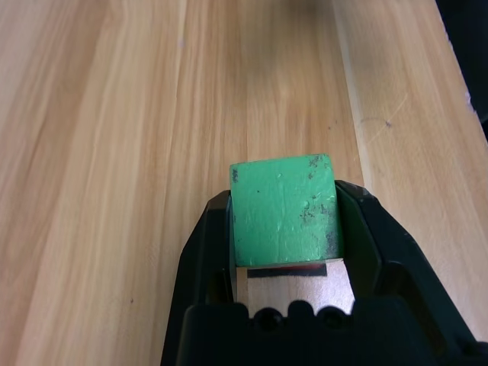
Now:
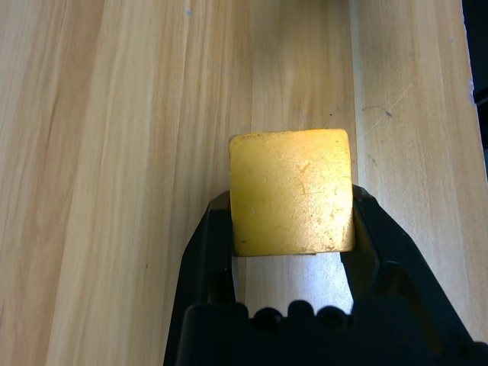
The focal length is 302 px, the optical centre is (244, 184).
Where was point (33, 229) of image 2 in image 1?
[3, 262]
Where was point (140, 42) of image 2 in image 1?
[133, 68]
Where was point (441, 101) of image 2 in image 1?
[440, 110]
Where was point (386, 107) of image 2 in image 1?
[385, 118]
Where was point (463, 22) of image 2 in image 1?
[448, 39]
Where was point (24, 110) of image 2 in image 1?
[8, 136]
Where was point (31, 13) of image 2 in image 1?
[26, 47]
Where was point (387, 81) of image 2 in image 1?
[383, 94]
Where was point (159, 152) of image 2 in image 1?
[150, 173]
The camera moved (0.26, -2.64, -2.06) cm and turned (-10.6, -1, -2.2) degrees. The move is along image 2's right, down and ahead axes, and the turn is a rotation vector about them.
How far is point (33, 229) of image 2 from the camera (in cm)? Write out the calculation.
Same point in image 1: (3, 262)
Lens distortion: small
Corrected for the turn = (3, 262) rotated by (10.6, 1, 2.2) degrees = (16, 195)
Disparity in y = 195 - 229 = -34 px
Pixels from centre = 195 - 184 = 11 px
Depth = (focal length · move down - pixels from centre · move ahead) / disparity = (302 · (-2.64) - 11 · (-2.06)) / (-34) = (-797.28 - (-22.66)) / (-34) = -774.62 / (-34) = 22.8 cm
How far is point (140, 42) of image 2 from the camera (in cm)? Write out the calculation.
Same point in image 1: (133, 68)
Lens distortion: small
Corrected for the turn = (133, 68) rotated by (10.6, 1, 2.2) degrees = (135, -5)
Disparity in y = -5 - 42 = -47 px
Pixels from centre = -5 - 184 = -189 px
Depth = (focal length · move down - pixels from centre · move ahead) / disparity = (302 · (-2.64) - (-189) · (-2.06)) / (-47) = (-797.28 - 389.34) / (-47) = -1186.62 / (-47) = 25.2 cm
